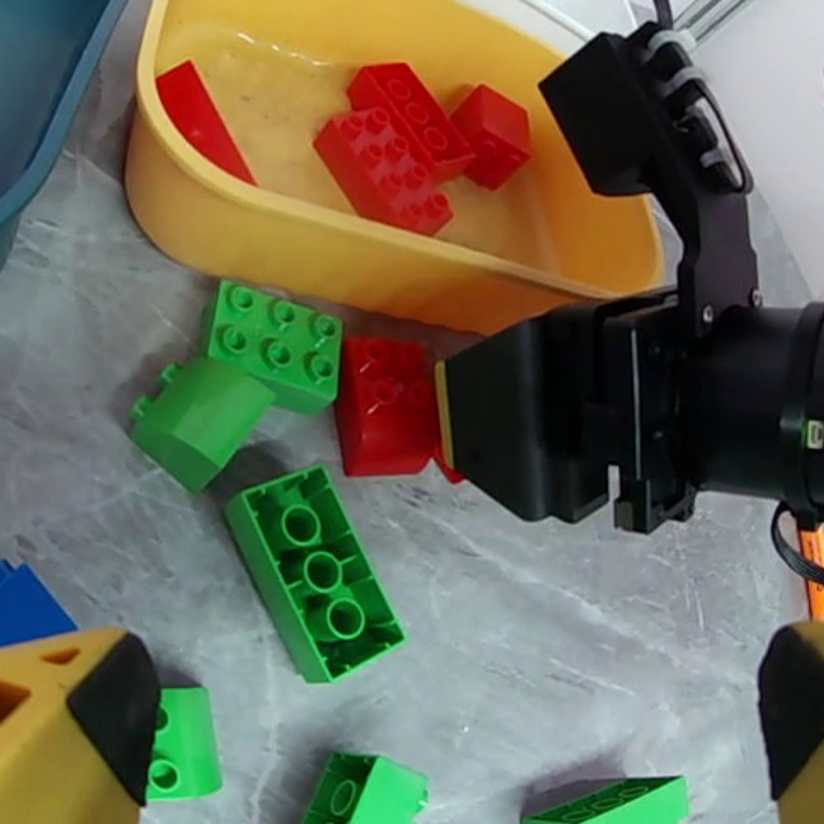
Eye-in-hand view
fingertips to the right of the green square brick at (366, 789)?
yes
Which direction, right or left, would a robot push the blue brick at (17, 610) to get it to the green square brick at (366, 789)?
right
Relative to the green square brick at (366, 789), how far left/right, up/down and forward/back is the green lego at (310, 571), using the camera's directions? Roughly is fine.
1 inch left, 2 inches up and 2 inches forward
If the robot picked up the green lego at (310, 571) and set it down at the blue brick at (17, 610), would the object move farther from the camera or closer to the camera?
closer
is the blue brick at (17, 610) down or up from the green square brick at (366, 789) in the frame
up
